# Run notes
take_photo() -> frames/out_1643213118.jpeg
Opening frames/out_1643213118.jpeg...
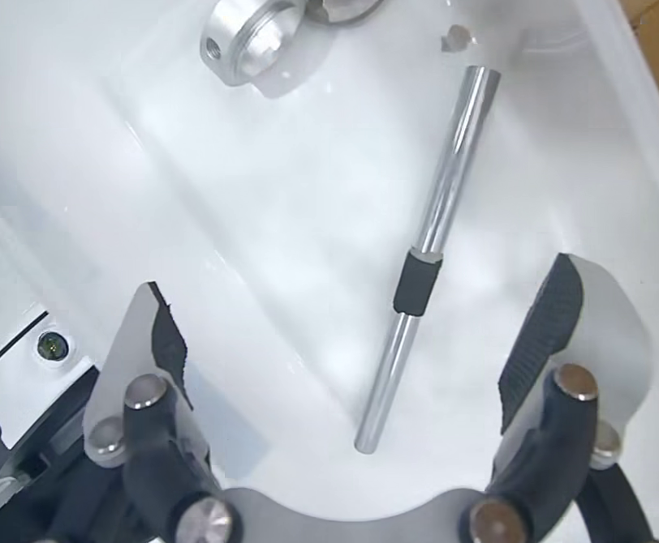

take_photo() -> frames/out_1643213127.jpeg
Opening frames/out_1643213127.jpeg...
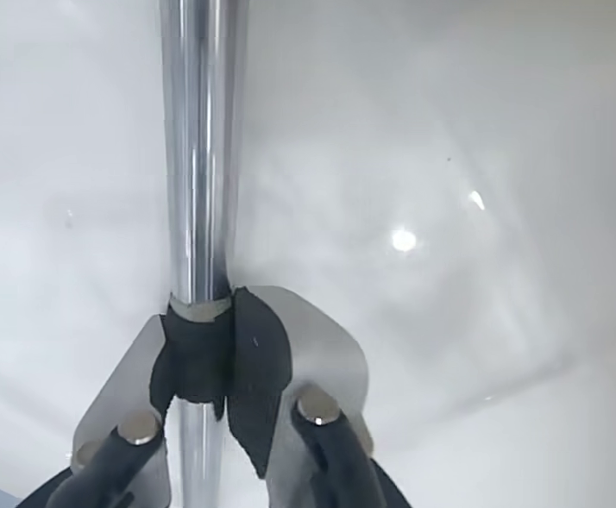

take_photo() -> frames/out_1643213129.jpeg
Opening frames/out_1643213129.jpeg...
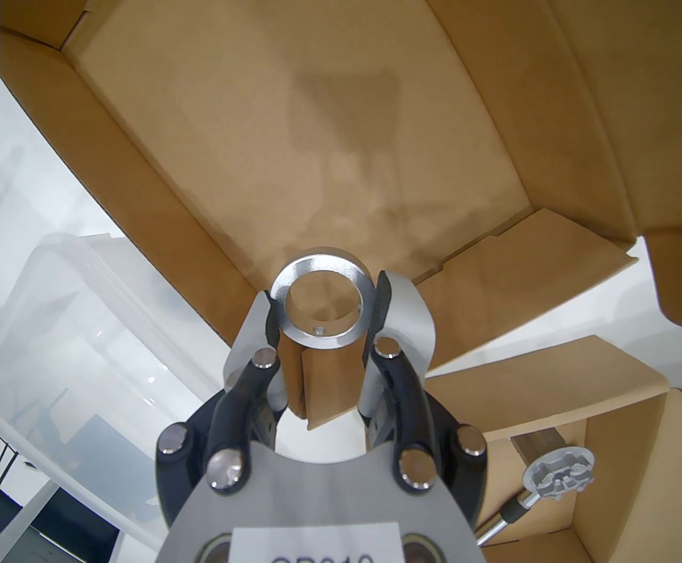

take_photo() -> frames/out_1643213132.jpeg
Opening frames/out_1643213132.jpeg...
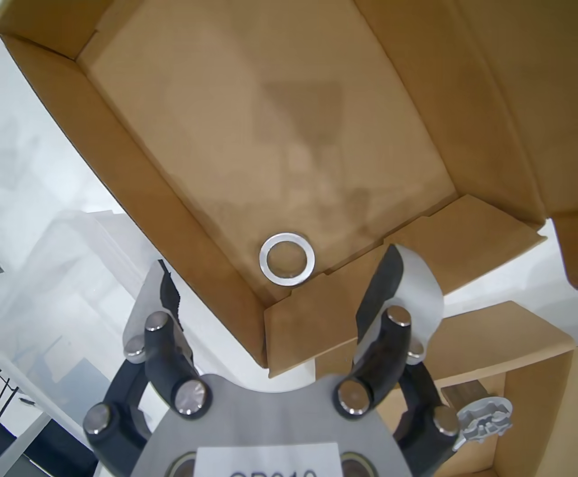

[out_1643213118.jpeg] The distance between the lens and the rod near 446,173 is 17.9 centimeters.
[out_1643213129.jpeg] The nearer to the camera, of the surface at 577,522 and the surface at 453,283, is the surface at 453,283.
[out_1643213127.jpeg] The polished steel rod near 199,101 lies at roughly 8.5 centimeters from the camera.
